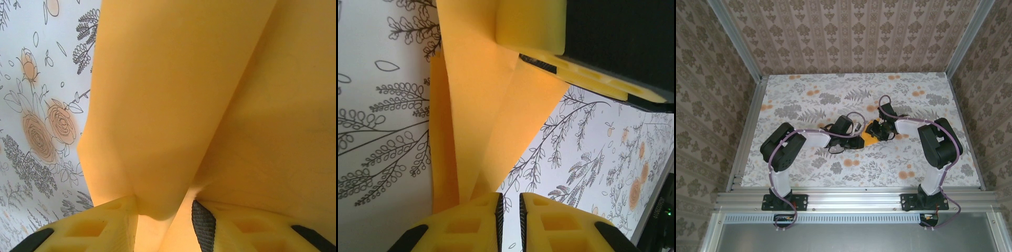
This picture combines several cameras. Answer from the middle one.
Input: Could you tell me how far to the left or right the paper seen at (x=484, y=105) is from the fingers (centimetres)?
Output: Left 1.2 cm.
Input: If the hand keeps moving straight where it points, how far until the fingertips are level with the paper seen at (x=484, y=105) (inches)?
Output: ~0.5 in.
